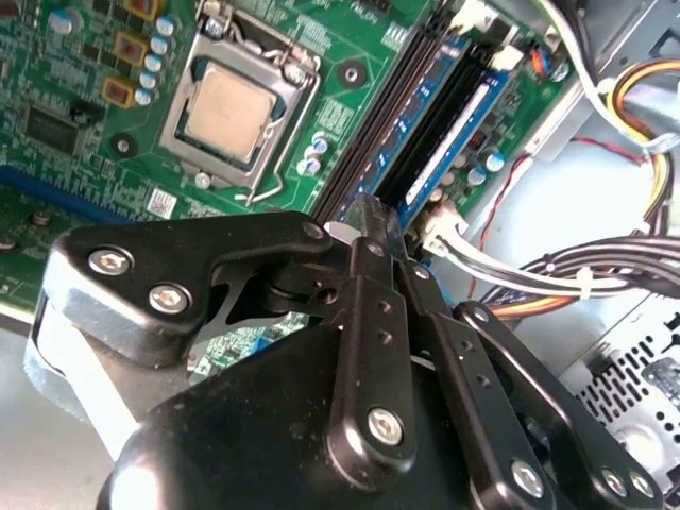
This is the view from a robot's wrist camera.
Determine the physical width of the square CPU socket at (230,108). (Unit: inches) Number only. 1.2
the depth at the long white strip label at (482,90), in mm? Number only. 157
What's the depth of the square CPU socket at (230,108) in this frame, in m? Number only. 0.173
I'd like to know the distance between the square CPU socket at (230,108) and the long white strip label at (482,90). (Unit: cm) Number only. 10.0
